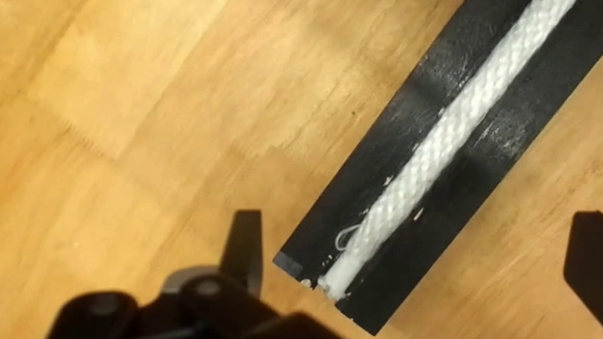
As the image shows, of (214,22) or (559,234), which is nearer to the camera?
(559,234)

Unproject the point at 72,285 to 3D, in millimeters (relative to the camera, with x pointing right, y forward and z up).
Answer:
(-157, 396, -80)

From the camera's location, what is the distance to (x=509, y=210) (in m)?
0.333

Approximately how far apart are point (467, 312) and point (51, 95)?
0.303 m

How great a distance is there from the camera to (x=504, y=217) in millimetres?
334

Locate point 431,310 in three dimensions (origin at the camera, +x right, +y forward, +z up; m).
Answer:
(0.080, 0.348, -0.086)

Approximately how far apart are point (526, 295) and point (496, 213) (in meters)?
0.052

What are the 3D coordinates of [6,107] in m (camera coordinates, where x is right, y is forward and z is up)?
(-0.200, 0.393, 0.042)

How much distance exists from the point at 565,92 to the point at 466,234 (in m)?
0.107

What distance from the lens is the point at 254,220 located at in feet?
0.496

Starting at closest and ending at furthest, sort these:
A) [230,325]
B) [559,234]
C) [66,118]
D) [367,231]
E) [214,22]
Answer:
[230,325], [367,231], [559,234], [214,22], [66,118]

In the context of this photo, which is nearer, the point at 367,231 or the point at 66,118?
the point at 367,231

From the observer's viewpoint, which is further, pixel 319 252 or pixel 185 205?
pixel 185 205

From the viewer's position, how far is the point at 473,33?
27.3 centimetres

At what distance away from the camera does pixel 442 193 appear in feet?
0.933

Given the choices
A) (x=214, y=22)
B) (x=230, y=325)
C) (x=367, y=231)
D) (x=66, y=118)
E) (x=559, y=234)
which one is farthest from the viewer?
(x=66, y=118)

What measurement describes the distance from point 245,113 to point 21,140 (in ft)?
0.523

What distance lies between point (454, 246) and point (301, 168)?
0.104 metres

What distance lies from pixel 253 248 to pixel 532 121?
188 mm

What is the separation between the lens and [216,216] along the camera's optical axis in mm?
370

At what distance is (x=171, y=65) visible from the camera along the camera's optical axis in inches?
14.42

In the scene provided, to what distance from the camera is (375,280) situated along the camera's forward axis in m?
0.296

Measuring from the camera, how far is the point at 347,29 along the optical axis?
13.44 inches
